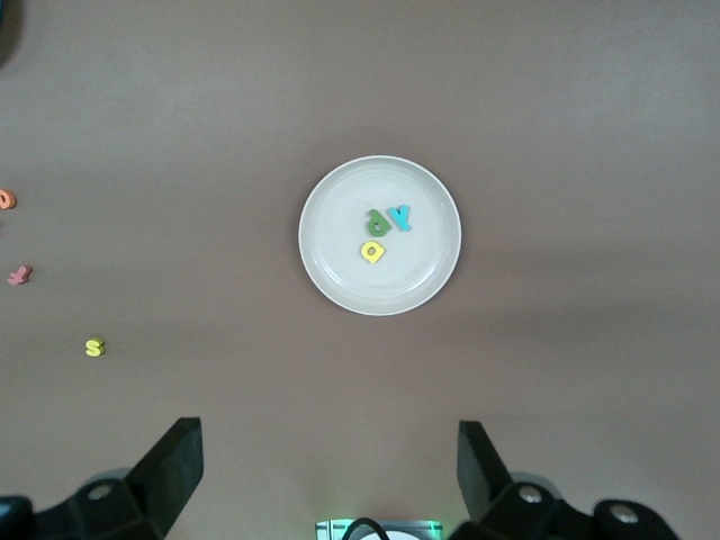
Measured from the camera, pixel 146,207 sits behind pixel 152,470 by 441 mm.
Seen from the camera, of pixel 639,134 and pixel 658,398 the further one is pixel 658,398.
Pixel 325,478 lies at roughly 654 mm from the camera.
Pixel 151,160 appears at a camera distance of 541 mm.
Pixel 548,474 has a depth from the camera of 636 mm.
